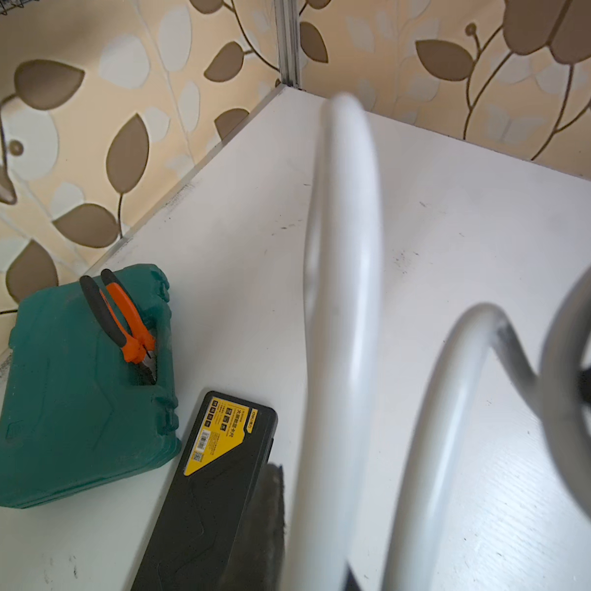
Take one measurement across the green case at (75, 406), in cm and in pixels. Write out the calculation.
Actual size ≈ 23.8 cm
Edges: (66, 285), (82, 489)
Apparent size = √((82 - 66)² + (489 - 285)²) = 205 px
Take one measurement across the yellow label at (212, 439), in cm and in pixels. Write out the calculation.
Actual size ≈ 4.4 cm
Edges: (197, 433), (234, 448)
Apparent size = √((234 - 197)² + (448 - 433)²) = 40 px
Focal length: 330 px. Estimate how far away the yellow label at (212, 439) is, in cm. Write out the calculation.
Distance = focal length × actual size / apparent size = 330 × 4.4 / 40 = 36.3 cm
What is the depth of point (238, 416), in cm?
37.0
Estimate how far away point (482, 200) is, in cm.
52.6
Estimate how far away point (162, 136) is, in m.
0.565
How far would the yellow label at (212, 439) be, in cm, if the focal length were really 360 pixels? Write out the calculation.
Distance = focal length × actual size / apparent size = 360 × 4.4 / 40 = 39.6 cm
